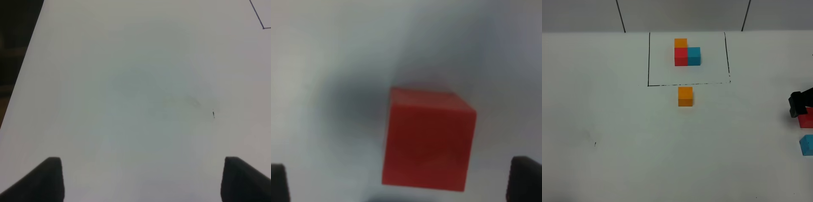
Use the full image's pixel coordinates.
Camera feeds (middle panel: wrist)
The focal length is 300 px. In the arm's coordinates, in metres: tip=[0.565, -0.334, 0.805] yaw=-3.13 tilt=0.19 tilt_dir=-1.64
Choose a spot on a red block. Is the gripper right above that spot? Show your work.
Red block: at (428, 138)
Spot straight below the gripper: (393, 166)
Error right in the picture ~ 0.015 m
Error up in the picture ~ 0.013 m
Picture right, in the arm's axes = (cos(yaw), sin(yaw)) = (cos(-3.13), sin(-3.13)) = (-1.000, -0.012)
Picture up, in the arm's axes = (-sin(yaw), cos(yaw)) = (0.012, -1.000)
Move = error right * picture right + error up * picture up = 0.015 * (-1.000, -0.012) + 0.013 * (0.012, -1.000) = (-0.015, -0.013) m
New position = tip + move = (0.565, -0.334) + (-0.015, -0.013) = (0.550, -0.347) m
Length of the move = sqrt((-0.015)**2 + (-0.013)**2) = 0.01985 m
Lined up (within 0.02 m)? 0.01985 < 0.02, so yes
